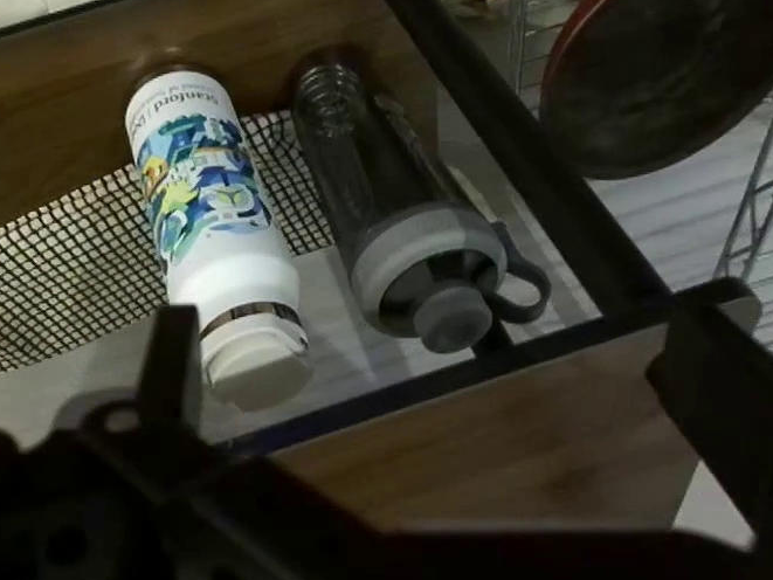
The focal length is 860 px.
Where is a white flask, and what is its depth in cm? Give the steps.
Location: (218, 239)
Edge pixels: (163, 259), (272, 217)
Span in pixels = sqrt((272 - 163)^2 + (259 - 217)^2) = 117 px
Real span ≈ 6.8 cm
Distance = focal length * real span / span in pixels = 860 * 6.8 / 117 = 50.0 cm
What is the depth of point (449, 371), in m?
0.34
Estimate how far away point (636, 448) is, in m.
0.41
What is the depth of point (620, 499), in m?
0.46
